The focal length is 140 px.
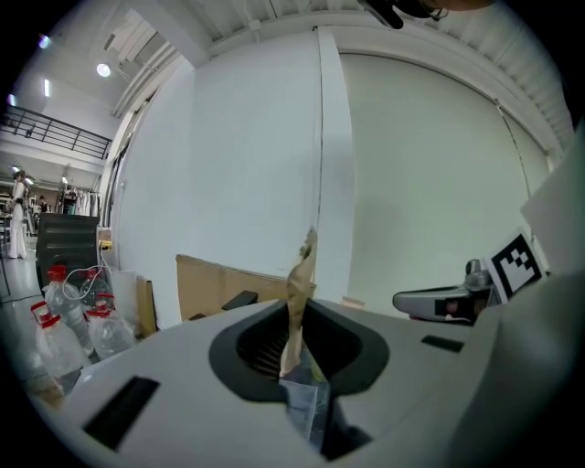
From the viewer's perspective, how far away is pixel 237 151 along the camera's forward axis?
474mm

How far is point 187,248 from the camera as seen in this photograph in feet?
1.706

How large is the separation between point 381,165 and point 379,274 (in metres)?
0.484

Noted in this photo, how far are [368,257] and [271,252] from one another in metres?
0.400

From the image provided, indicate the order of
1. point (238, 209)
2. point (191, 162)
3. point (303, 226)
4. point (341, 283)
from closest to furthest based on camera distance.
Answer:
point (341, 283) < point (303, 226) < point (238, 209) < point (191, 162)

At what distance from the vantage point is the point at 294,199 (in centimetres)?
41.2

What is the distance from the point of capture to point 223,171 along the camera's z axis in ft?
1.595

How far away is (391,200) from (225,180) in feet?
2.269

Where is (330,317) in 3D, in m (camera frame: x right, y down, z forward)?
(0.022, 0.052, 0.075)

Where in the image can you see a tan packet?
(301, 270)

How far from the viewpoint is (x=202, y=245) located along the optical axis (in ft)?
1.630

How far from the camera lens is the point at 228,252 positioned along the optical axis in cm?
46.3

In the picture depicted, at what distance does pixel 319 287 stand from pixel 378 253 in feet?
1.090

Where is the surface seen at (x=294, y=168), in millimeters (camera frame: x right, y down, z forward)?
(3, -208, 415)

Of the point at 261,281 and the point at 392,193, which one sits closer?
the point at 261,281

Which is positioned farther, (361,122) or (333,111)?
(361,122)

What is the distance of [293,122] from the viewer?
42.2 cm

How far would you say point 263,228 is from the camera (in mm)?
433
